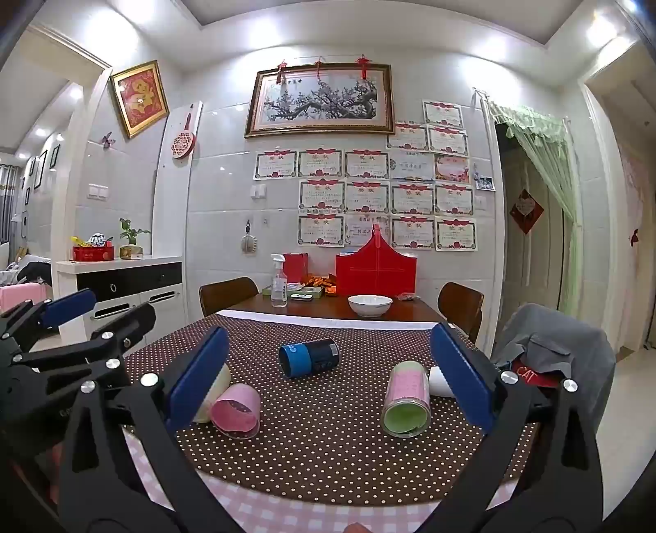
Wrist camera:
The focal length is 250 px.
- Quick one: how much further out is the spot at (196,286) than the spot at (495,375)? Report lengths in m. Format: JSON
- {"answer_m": 1.53}
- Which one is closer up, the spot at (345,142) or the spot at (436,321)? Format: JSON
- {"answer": "spot at (436,321)"}
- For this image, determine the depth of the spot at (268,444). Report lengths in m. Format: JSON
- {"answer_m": 0.26}
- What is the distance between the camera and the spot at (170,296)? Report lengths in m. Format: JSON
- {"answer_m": 1.44}
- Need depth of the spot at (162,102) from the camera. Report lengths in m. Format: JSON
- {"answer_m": 1.45}
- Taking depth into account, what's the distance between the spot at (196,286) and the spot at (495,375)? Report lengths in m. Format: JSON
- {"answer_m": 1.83}
